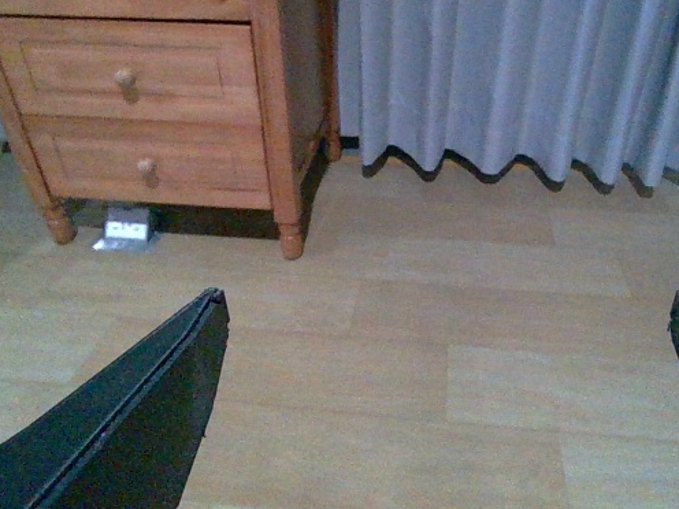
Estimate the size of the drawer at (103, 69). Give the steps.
Physical span: about 36.8 cm
Edge pixels: (3, 66), (254, 74)
Span in the image = sqrt((254 - 3)^2 + (74 - 66)^2) = 251 px
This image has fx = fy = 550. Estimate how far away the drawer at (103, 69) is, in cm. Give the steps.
Depth = focal length * physical span / span in the image = 550 * 36.8 / 251 = 80.6 cm
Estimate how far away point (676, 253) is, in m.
0.983
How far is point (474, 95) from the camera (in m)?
1.075
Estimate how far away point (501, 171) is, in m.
1.222
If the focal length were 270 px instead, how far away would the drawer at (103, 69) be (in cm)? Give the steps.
Depth = focal length * physical span / span in the image = 270 * 36.8 / 251 = 39.6 cm
